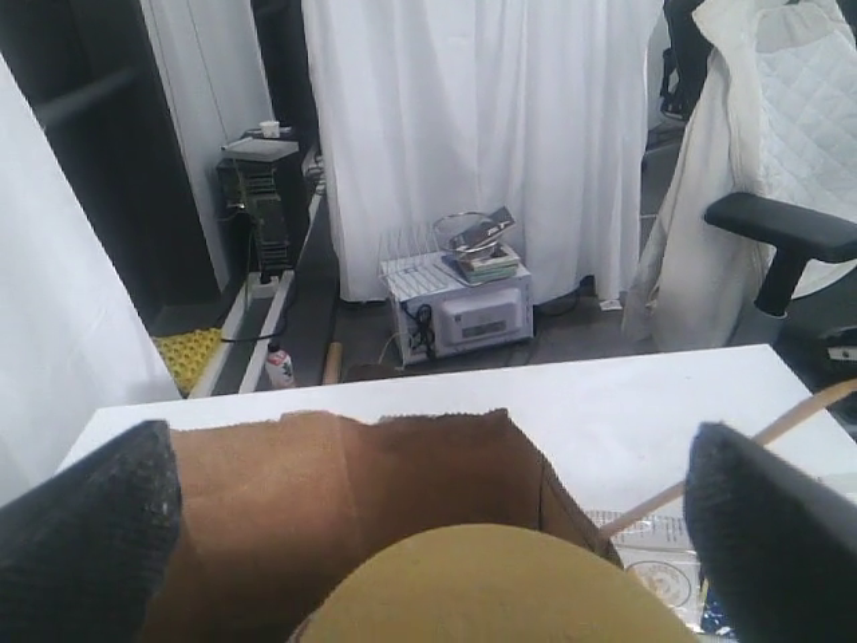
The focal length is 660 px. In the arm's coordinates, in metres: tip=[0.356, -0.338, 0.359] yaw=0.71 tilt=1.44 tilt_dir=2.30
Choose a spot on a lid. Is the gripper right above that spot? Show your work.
Lid: at (496, 590)
Where the gripper would land: (464, 610)
Error right in the picture ≈ 0.007 m
Error up in the picture ≈ 0.005 m
Picture right, in the arm's axes = (cos(yaw), sin(yaw)) = (cos(0.71), sin(0.71)) = (0.758, 0.652)
Picture up, in the arm's axes = (-sin(yaw), cos(yaw)) = (-0.652, 0.758)
Move = error right * picture right + error up * picture up = 0.007 * (0.758, 0.652) + 0.005 * (-0.652, 0.758) = (0.002, 0.008) m
New position = tip + move = (0.356, -0.338) + (0.002, 0.008) = (0.358, -0.330) m
Distance to move = sqrt(0.002^2 + 0.008^2) = 0.008 m
Lined up (within 0.02 m)? 0.008 < 0.02, so yes
